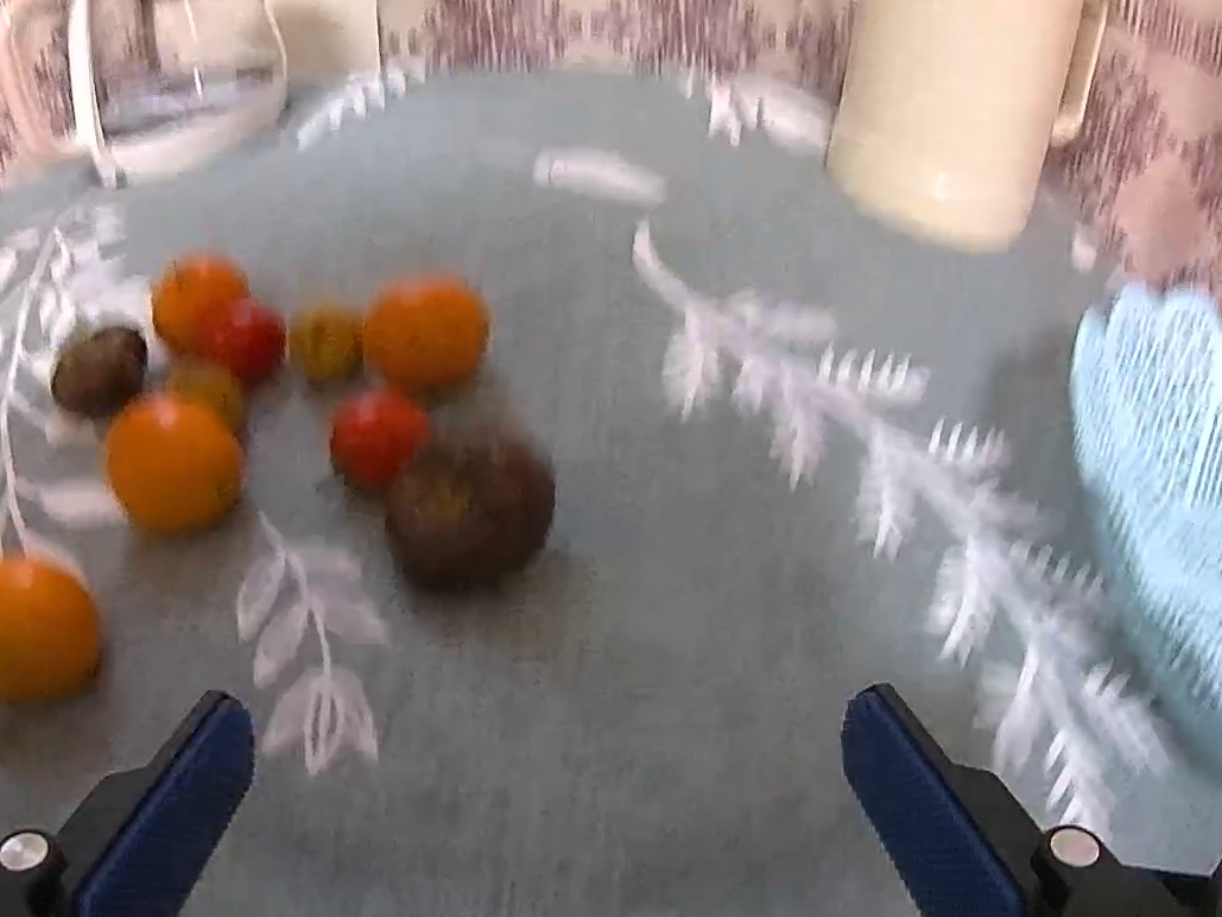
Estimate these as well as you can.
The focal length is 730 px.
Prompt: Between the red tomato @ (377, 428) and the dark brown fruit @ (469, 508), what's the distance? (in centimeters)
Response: 4

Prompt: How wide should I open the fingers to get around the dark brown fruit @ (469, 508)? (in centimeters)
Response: 4

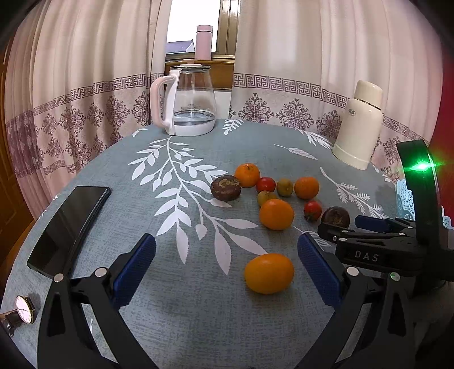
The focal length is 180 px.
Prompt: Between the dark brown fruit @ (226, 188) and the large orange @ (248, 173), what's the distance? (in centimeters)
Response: 5

